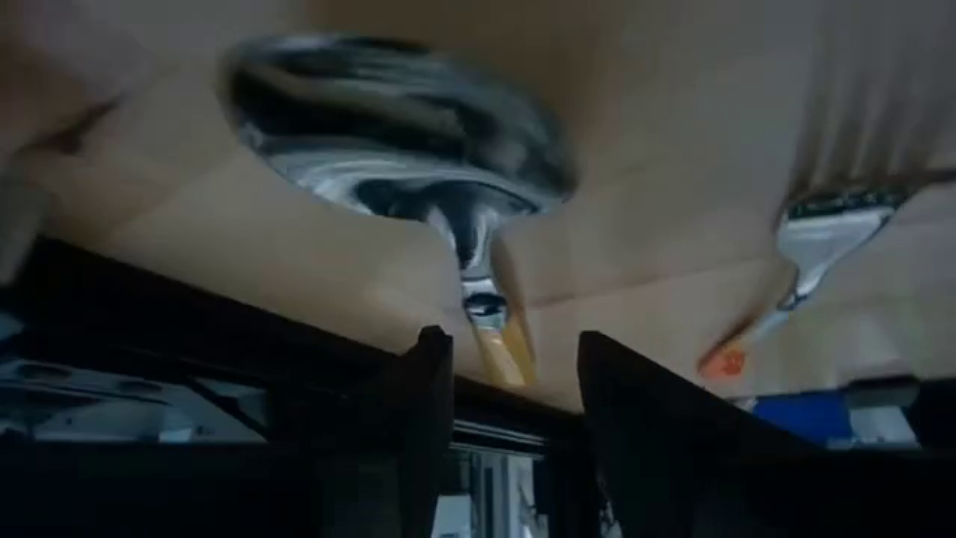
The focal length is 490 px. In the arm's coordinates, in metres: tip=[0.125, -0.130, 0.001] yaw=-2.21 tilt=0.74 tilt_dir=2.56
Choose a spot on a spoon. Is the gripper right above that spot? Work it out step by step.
Spoon: at (405, 126)
Going straight down, the gripper lands at: (516, 262)
Offset right in the picture: about -0.019 m
Offset up in the picture: about 0.053 m
Picture right, in the arm's axes = (cos(yaw), sin(yaw)) = (cos(-2.21), sin(-2.21)) = (-0.597, -0.803)
Picture up, in the arm's axes = (-sin(yaw), cos(yaw)) = (0.803, -0.597)
Move = offset right * picture right + offset up * picture up = -0.019 * (-0.597, -0.803) + 0.053 * (0.803, -0.597) = (0.054, -0.016) m
Goal = tip + move = (0.125, -0.130) + (0.054, -0.016) = (0.179, -0.146) m
Length of the move = sqrt(0.054^2 + (-0.016)^2) = 0.056 m
Lined up (within 0.02 m)? 0.056 >= 0.02, so no
